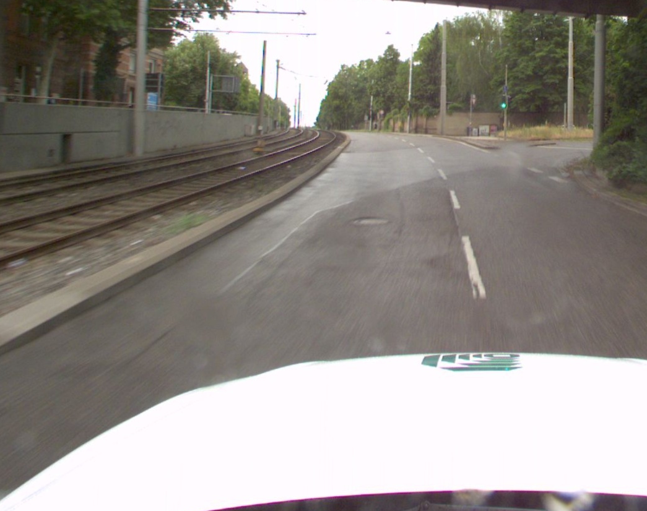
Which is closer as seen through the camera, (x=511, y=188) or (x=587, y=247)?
(x=587, y=247)

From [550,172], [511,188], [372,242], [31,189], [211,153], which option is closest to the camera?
[372,242]

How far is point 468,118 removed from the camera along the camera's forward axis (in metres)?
64.3

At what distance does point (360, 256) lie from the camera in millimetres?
7502

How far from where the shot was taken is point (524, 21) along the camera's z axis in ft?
180

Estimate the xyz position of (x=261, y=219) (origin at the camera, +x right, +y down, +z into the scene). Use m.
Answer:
(-0.91, -0.61, 10.55)

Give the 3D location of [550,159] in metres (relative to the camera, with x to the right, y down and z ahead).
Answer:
(8.87, -3.51, 22.04)

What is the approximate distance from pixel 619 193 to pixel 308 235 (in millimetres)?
6813

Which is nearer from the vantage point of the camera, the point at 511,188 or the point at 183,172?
the point at 511,188

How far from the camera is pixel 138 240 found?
29.1ft

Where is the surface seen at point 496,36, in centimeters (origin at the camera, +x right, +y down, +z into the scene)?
(1883, -2335, 6092)

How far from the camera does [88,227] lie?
37.9ft

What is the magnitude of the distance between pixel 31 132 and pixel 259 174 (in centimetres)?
663

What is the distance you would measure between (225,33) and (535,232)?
19.3m

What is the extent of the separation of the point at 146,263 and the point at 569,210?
6933 mm

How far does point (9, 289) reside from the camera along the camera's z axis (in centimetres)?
744

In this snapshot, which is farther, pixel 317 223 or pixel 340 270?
pixel 317 223

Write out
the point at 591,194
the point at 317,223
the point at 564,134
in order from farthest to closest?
the point at 564,134, the point at 591,194, the point at 317,223

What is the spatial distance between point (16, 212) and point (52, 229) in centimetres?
203

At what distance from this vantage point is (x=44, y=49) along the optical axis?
119 feet

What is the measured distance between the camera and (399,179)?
16578 millimetres

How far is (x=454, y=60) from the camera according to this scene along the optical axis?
215 feet

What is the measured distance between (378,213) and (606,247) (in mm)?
4560
